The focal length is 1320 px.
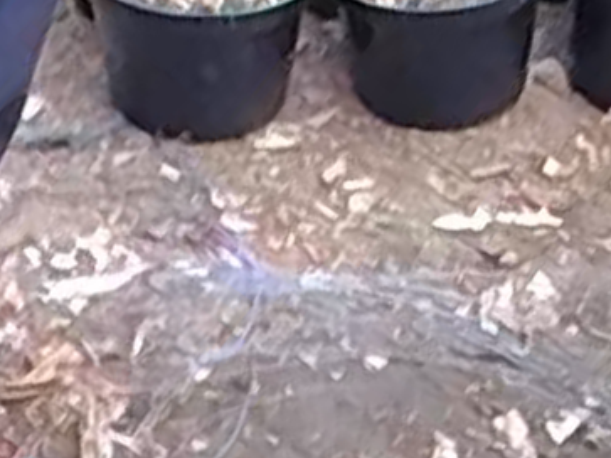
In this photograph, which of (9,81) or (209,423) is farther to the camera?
(209,423)

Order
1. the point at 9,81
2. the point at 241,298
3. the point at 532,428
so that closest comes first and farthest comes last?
the point at 9,81 → the point at 532,428 → the point at 241,298

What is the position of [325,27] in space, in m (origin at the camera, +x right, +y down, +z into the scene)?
(0.015, -0.141, 0.941)

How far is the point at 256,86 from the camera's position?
855 mm

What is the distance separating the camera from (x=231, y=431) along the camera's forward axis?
0.658 metres

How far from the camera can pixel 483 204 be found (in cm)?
79.8

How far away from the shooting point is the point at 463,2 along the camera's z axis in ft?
2.550

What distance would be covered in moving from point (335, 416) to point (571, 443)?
120 millimetres

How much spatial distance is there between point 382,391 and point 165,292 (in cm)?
13.5

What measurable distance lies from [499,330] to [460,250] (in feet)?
0.232

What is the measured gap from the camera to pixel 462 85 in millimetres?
831

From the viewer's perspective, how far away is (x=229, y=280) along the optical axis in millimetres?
743

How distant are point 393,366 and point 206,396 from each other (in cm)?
9.7

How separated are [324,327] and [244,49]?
0.185 metres

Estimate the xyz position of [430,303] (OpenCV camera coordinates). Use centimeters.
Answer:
(6.8, 4.1, 72.4)

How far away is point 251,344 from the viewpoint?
69.7cm

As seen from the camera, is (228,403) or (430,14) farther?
(430,14)

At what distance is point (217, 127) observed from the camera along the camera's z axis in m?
0.849

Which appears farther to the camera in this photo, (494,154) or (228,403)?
(494,154)

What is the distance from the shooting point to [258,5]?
77.8 cm

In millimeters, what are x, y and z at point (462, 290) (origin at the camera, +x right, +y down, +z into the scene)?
(87, 34, 734)

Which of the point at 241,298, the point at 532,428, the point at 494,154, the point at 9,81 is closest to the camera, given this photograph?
the point at 9,81

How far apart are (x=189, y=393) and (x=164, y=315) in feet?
0.174
